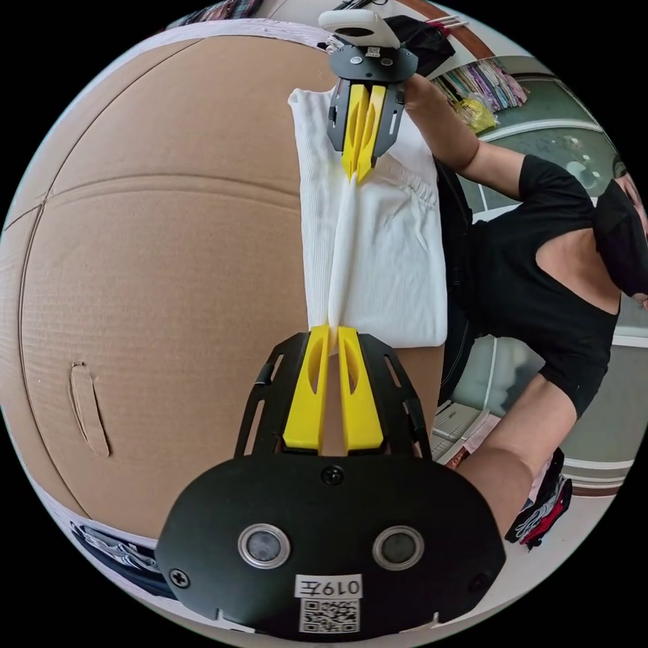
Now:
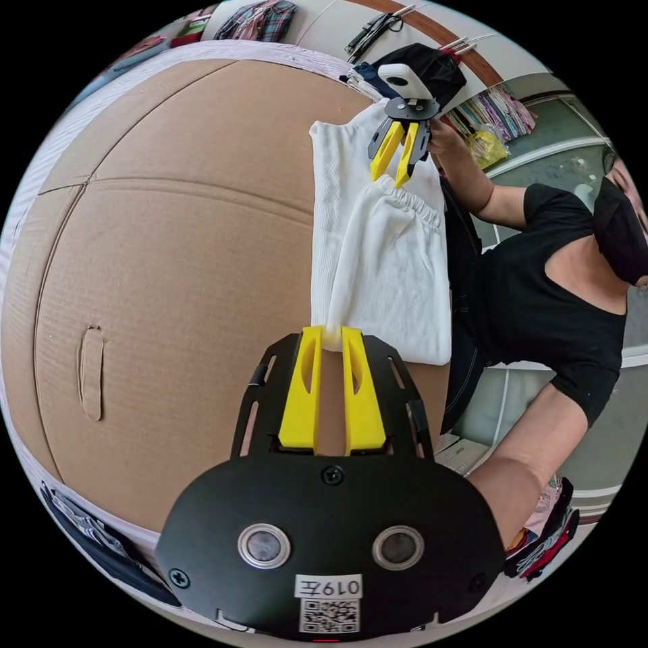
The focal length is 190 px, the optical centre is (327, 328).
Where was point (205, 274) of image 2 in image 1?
[184, 284]
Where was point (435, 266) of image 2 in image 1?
[430, 246]
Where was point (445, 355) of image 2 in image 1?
[442, 336]
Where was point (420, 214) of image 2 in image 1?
[417, 192]
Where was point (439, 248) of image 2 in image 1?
[434, 225]
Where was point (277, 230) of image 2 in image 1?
[260, 220]
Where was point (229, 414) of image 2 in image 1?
[236, 427]
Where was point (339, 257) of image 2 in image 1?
[333, 246]
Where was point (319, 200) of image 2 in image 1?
[306, 179]
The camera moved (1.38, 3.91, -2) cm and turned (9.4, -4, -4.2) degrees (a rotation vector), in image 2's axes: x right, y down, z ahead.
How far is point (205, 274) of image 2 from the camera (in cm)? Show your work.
In image 1: (184, 284)
Lens distortion: too large to triangulate
Depth by eye: about 21.1 cm
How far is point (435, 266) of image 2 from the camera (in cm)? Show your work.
In image 1: (430, 246)
Lens distortion: too large to triangulate
Depth by eye: about 40.1 cm
